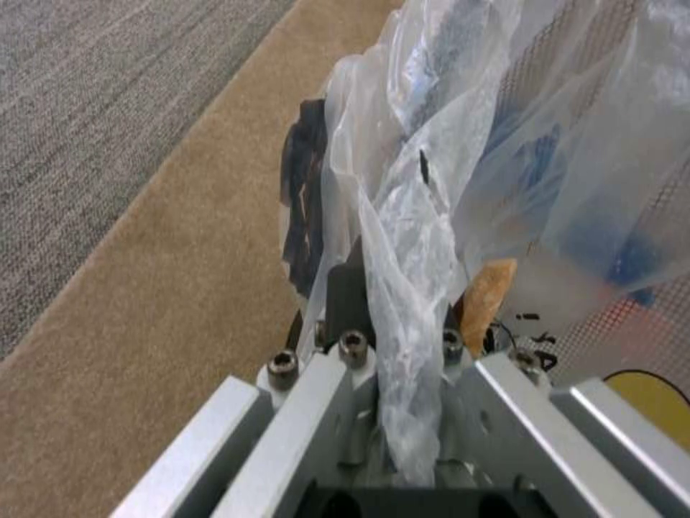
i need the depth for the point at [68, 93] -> roughly 43.8cm
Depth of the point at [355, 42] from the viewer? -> roughly 72.9cm
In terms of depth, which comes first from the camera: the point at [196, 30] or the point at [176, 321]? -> the point at [176, 321]
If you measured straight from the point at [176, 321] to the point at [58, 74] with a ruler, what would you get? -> roughly 31.0cm
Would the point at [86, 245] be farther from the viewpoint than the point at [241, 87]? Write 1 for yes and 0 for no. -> 0
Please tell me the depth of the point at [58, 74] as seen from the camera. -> roughly 44.5cm
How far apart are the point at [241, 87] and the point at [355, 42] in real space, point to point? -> roughly 29.1cm
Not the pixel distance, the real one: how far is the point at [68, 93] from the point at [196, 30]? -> roughly 21.3cm
